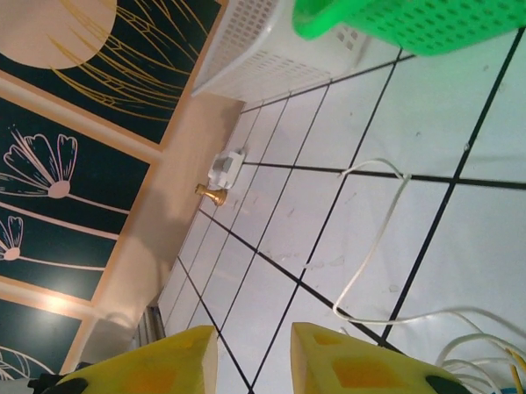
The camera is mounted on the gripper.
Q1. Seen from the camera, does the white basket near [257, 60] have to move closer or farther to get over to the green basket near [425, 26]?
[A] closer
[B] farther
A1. [A] closer

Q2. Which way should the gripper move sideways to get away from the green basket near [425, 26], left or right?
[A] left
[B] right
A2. [A] left

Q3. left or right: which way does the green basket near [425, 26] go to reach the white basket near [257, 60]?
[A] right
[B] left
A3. [B] left

